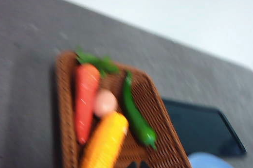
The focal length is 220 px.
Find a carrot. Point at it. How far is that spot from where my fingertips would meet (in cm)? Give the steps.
Where the fingertips would meet: at (140, 167), depth ≈ 12.3 cm
Carrot: at (84, 107), depth ≈ 35.1 cm
Ahead = object depth − fingertip depth = 35.1 − 12.3 = 22.8 cm
Right of the fingertips ≈ -8.6 cm
Down from the fingertips ≈ -4.1 cm
Total distance = √(ahead² + right² + down²) = √(22.8² + (-8.6)² + (-4.1)²) = 24.7 cm
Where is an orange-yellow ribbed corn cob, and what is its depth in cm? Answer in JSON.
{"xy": [103, 152], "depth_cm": 30.2}
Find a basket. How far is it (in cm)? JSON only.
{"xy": [169, 162], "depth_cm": 36.9}
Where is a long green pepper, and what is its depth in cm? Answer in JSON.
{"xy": [137, 119], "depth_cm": 40.1}
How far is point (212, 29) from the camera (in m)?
0.869
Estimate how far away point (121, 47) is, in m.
0.625
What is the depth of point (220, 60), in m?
0.972
